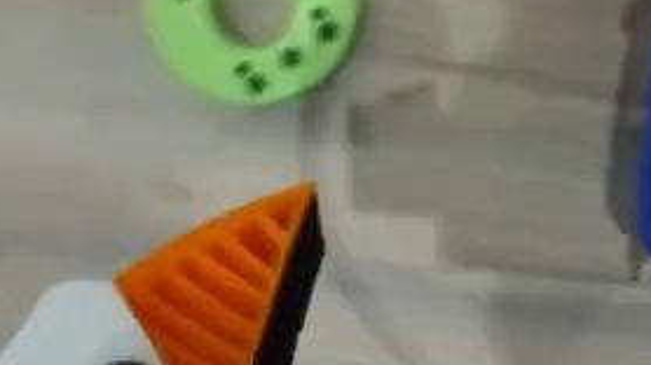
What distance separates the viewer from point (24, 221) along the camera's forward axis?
43.1 cm

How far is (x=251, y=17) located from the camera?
39.7 cm

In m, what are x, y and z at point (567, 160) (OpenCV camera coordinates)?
(0.115, -0.011, 0.397)

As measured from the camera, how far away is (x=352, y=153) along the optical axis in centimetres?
40.7

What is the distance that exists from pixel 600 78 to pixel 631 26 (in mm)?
28

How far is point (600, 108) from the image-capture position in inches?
15.34

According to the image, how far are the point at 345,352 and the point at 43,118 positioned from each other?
0.578ft

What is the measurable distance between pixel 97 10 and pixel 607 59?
9.14 inches

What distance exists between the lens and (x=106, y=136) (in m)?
0.42

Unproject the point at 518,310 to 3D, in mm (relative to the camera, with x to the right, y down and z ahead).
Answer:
(95, 63, 414)

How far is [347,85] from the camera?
40.1 centimetres

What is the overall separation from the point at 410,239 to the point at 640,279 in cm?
11.5

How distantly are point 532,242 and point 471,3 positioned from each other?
11.8cm

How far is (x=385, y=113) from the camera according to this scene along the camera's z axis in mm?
402

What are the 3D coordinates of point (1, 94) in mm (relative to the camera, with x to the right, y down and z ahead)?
(-142, -40, 419)

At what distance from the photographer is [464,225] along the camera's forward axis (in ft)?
1.34

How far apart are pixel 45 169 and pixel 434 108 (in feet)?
0.59

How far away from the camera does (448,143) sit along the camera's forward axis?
40.1 cm
